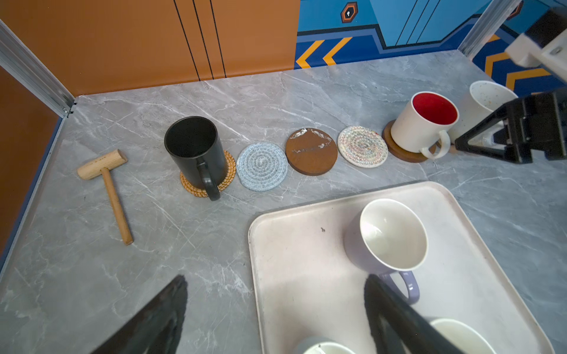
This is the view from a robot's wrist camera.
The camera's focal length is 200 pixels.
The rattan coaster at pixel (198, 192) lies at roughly 37 cm from the camera.
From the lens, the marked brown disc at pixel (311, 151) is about 41 cm away.
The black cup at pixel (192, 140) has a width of 7 cm.
